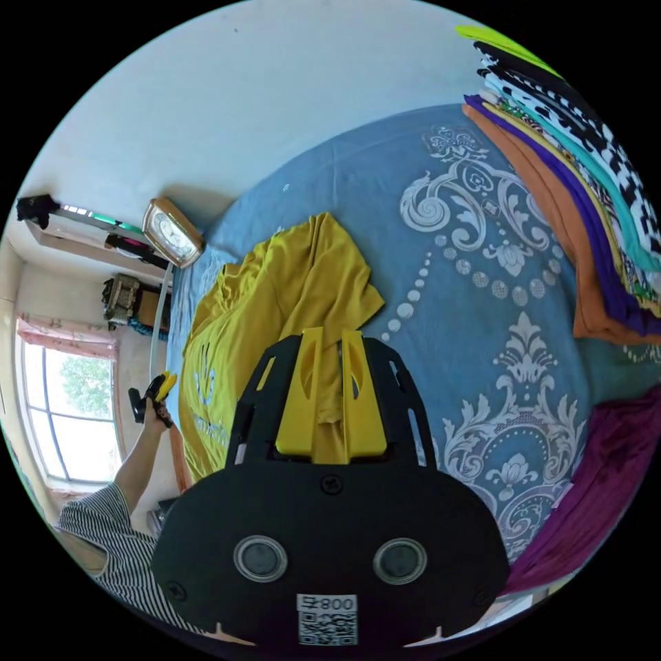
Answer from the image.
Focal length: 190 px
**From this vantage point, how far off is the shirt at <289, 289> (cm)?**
~42.1cm

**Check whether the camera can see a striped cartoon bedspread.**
no

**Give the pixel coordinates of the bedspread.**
<482, 227>

